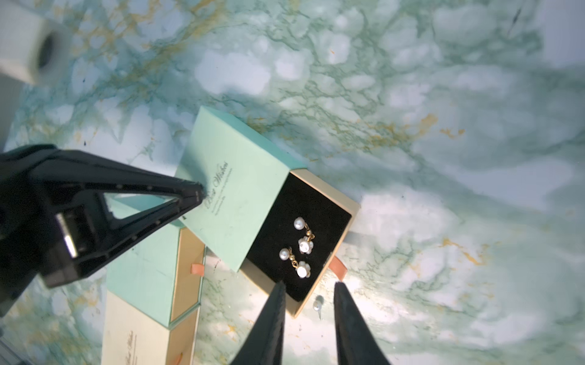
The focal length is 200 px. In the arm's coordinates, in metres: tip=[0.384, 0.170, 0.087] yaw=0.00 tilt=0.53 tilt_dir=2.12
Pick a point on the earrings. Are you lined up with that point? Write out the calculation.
Earrings: pixel (306, 246)
Going straight down, the gripper lands at: (325, 256)
Gap right in the picture ~ -0.014 m
Gap up in the picture ~ 0.005 m
Picture right, in the arm's axes = (cos(yaw), sin(yaw)) = (cos(0.00), sin(0.00)) = (1.000, 0.000)
Picture up, in the arm's axes = (-sin(yaw), cos(yaw)) = (0.000, 1.000)
Move = gap right * picture right + gap up * picture up = -0.014 * (1.000, 0.000) + 0.005 * (0.000, 1.000) = (-0.014, 0.005) m
Target = tip + move = (0.384, 0.170) + (-0.014, 0.005) = (0.370, 0.175) m
Distance to move = sqrt((-0.014)**2 + 0.005**2) = 0.015 m
Lined up (within 0.02 m)? 0.015 < 0.02, so yes
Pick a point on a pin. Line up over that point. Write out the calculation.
Pin: pixel (317, 304)
Going straight down, the gripper lands at: (325, 256)
Gap right in the picture ~ -0.012 m
Gap up in the picture ~ -0.049 m
Picture right, in the arm's axes = (cos(yaw), sin(yaw)) = (cos(0.00), sin(0.00)) = (1.000, 0.000)
Picture up, in the arm's axes = (-sin(yaw), cos(yaw)) = (0.000, 1.000)
Move = gap right * picture right + gap up * picture up = -0.012 * (1.000, 0.000) + (-0.049) * (0.000, 1.000) = (-0.012, -0.049) m
Target = tip + move = (0.384, 0.170) + (-0.012, -0.049) = (0.372, 0.121) m
Distance to move = sqrt((-0.012)**2 + (-0.049)**2) = 0.050 m
Lined up before moving (within 0.02 m)? 0.050 >= 0.02, so no
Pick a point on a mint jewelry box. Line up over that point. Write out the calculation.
Mint jewelry box: pixel (234, 189)
Going straight down, the gripper lands at: (325, 256)
Gap right in the picture ~ -0.069 m
Gap up in the picture ~ 0.042 m
Picture right, in the arm's axes = (cos(yaw), sin(yaw)) = (cos(0.00), sin(0.00)) = (1.000, 0.000)
Picture up, in the arm's axes = (-sin(yaw), cos(yaw)) = (0.000, 1.000)
Move = gap right * picture right + gap up * picture up = -0.069 * (1.000, 0.000) + 0.042 * (0.000, 1.000) = (-0.069, 0.042) m
Target = tip + move = (0.384, 0.170) + (-0.069, 0.042) = (0.315, 0.212) m
Distance to move = sqrt((-0.069)**2 + 0.042**2) = 0.081 m
Lined up before moving (within 0.02 m)? 0.081 >= 0.02, so no
